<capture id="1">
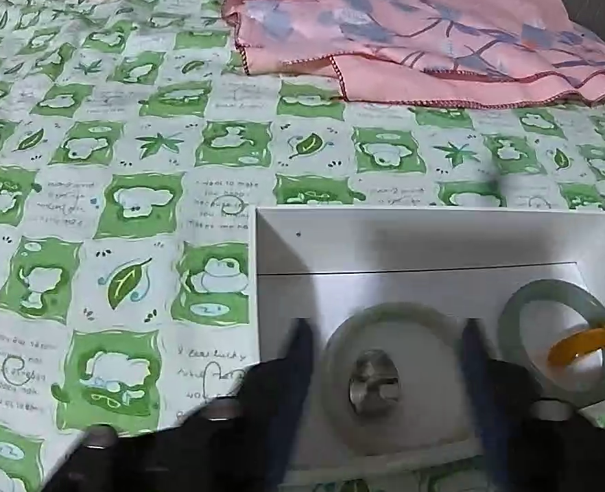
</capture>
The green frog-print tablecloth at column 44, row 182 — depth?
21.2 centimeters
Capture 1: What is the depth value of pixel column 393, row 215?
16.3 centimeters
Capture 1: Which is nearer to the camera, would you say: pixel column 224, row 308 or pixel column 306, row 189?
pixel column 224, row 308
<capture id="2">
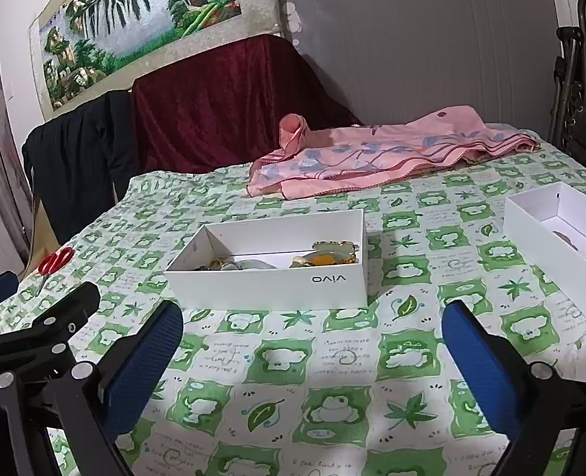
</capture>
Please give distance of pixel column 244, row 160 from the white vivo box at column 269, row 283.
49.9 centimeters
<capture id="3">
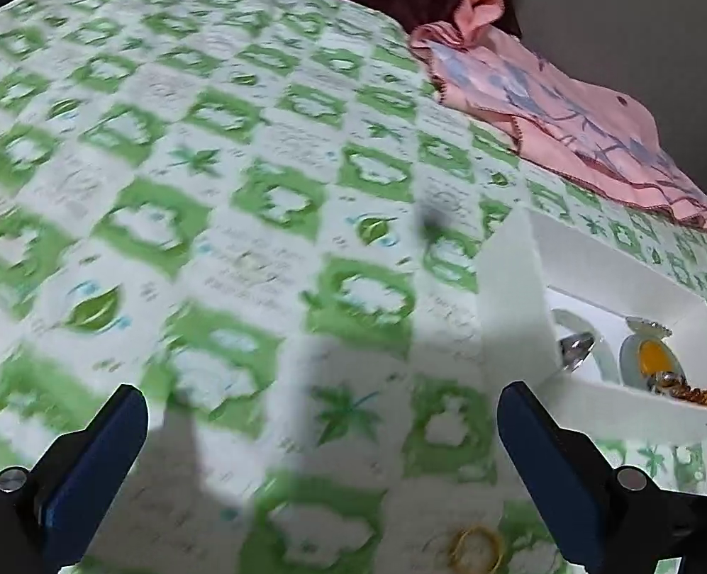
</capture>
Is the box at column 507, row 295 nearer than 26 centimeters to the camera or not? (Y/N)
Y
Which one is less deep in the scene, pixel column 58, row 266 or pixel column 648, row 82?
pixel column 58, row 266
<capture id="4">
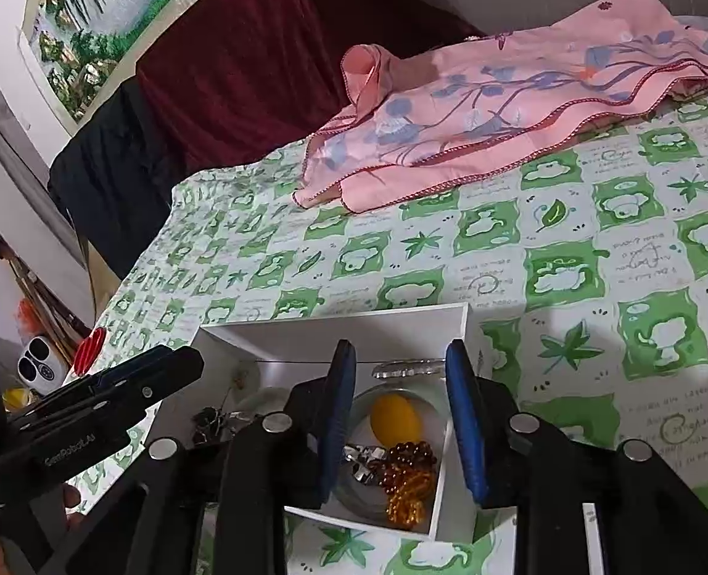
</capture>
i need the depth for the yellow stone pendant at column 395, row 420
16.5 centimeters
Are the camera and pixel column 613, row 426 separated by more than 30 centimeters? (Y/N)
N
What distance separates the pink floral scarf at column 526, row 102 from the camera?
26.5 centimeters
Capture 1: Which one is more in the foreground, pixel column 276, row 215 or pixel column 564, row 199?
pixel column 276, row 215
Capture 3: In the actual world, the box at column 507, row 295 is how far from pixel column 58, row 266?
18.8 centimeters
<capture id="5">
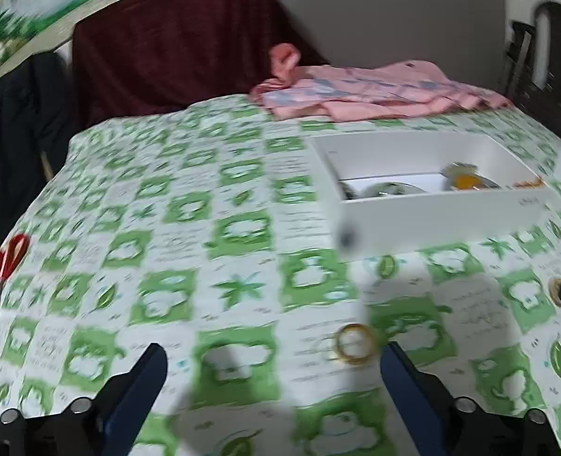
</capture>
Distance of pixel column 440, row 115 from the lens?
37.6 centimeters
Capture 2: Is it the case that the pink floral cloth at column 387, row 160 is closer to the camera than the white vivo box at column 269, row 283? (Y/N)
N
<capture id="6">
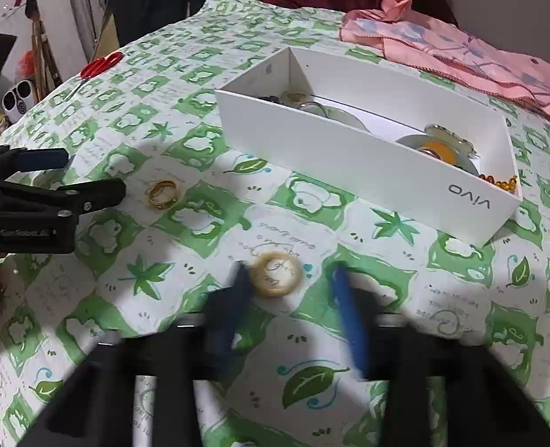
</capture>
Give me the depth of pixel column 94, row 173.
17.8 centimeters
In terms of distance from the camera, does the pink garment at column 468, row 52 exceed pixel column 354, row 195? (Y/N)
Y
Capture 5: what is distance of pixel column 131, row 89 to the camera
48.8 centimeters
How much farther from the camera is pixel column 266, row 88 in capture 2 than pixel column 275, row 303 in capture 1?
43.1 centimeters
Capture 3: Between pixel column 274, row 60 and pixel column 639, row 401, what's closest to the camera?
pixel column 639, row 401
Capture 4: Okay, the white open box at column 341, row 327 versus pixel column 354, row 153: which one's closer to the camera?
the white open box at column 341, row 327
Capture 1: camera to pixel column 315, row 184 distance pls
23.0 centimeters
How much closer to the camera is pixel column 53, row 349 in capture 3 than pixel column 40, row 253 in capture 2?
77.9 centimeters
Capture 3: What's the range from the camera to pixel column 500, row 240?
20.8 centimeters
